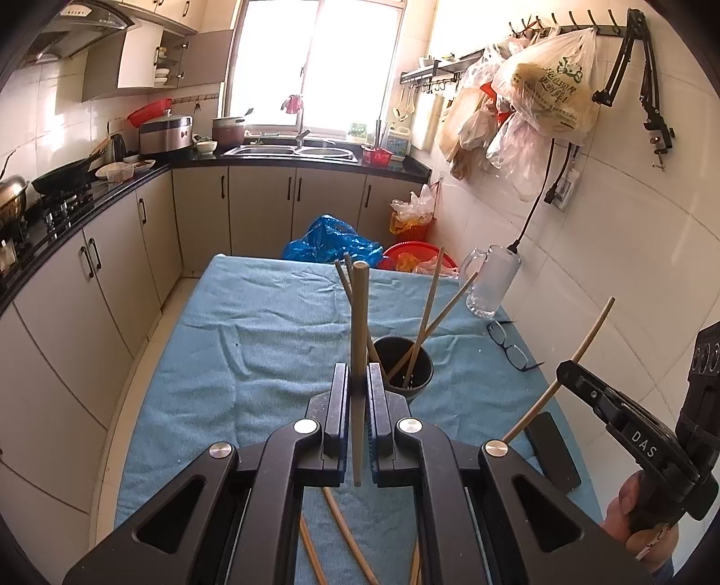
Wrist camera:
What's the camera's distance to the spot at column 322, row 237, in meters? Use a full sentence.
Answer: As far as I can tell, the spot at column 322, row 237 is 0.98 meters from the camera.
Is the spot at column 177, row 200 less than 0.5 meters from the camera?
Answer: No
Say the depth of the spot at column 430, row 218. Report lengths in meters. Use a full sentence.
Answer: The spot at column 430, row 218 has a depth from the camera of 1.28 meters.
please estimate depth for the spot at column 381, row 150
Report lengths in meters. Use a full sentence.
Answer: The camera is separated from the spot at column 381, row 150 by 1.41 meters.
